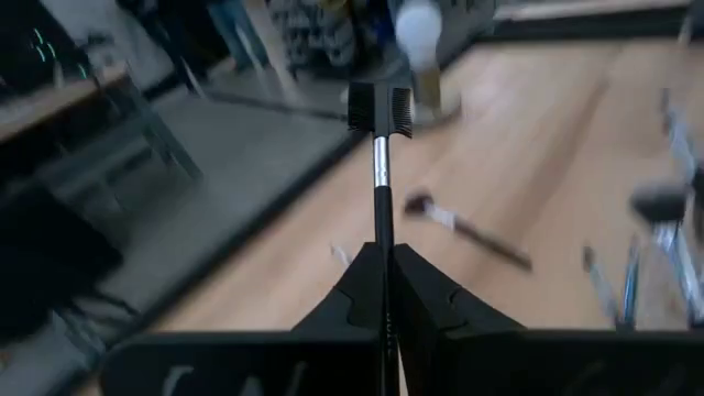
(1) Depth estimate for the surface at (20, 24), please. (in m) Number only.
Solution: 2.218
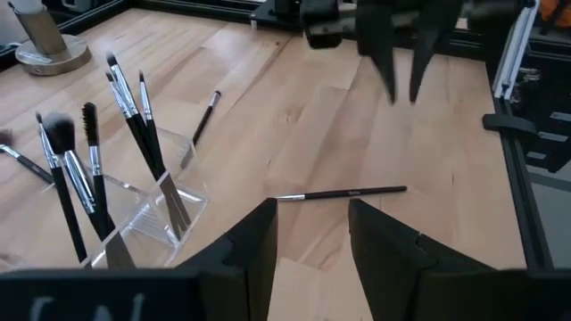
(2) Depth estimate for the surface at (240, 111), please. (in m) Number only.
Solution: 0.383
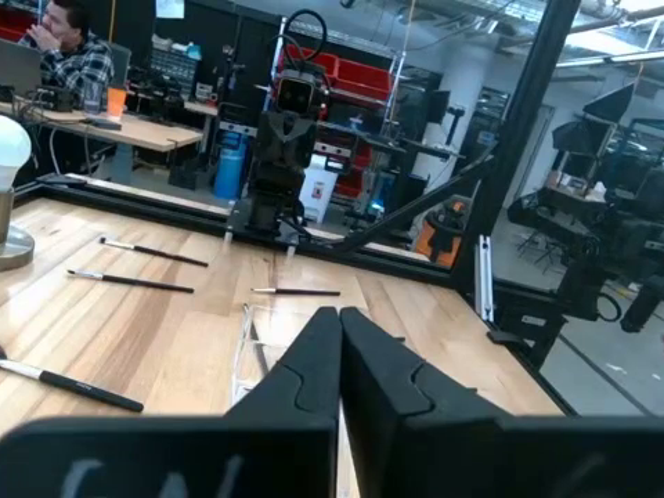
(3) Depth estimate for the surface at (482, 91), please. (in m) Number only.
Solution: 4.472
